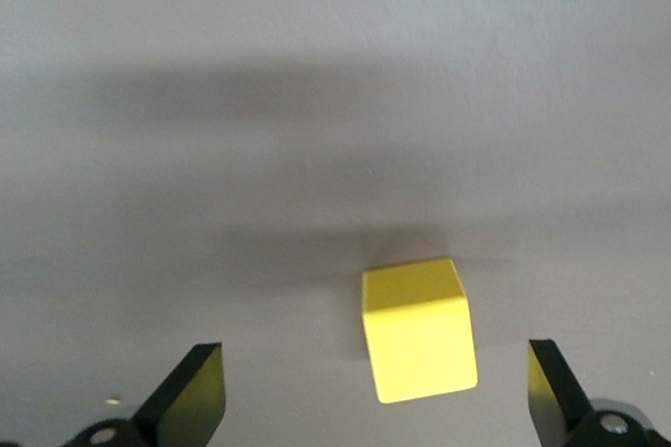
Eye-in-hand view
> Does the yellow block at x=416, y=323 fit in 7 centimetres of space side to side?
yes
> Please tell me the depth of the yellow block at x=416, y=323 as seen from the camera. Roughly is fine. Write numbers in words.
twenty-three centimetres
